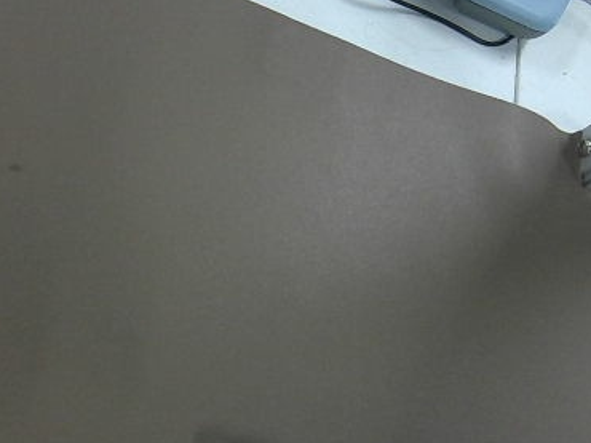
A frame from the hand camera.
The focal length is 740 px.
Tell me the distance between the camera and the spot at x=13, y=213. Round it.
Roughly 26 cm

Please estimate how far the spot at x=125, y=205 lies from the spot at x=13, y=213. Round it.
Roughly 4 cm

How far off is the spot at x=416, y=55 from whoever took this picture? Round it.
Roughly 51 cm

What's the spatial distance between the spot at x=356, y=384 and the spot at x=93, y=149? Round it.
Roughly 14 cm

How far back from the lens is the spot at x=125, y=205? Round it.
Roughly 28 cm

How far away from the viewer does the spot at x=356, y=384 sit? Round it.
Roughly 29 cm

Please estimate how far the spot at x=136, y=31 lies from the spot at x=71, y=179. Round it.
Roughly 7 cm

